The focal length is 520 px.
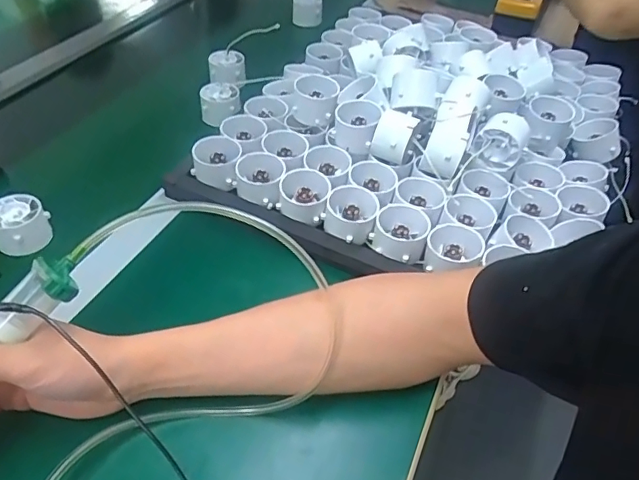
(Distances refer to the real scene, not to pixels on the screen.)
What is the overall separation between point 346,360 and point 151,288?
201mm

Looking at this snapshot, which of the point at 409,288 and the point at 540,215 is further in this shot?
the point at 540,215

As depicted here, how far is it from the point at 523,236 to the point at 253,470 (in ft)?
1.060

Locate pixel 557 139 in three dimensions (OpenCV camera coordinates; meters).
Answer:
(0.263, -0.109, 0.591)

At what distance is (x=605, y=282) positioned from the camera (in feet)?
0.933

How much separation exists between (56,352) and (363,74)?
0.427 m

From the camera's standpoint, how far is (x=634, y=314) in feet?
0.874

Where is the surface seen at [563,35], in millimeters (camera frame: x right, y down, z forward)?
(424, -353, 942)

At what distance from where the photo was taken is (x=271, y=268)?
0.456 metres

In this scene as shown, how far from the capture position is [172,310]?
474 mm

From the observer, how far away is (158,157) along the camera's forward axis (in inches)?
66.39

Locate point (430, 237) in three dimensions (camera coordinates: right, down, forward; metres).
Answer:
(0.101, -0.002, 0.479)

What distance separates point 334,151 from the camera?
54.8 cm

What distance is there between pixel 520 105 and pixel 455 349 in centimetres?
35.3

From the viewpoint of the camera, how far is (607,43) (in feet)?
2.461

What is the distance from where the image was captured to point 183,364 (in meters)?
0.357

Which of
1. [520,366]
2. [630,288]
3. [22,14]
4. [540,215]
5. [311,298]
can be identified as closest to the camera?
[630,288]

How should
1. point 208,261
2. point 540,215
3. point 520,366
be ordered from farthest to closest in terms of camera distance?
1. point 540,215
2. point 208,261
3. point 520,366

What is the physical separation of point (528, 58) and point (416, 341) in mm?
458

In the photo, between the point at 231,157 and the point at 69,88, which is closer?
the point at 231,157

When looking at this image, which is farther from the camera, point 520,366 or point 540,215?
point 540,215

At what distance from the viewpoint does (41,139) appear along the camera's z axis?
1.525 meters

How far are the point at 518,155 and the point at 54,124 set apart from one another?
55.59 inches
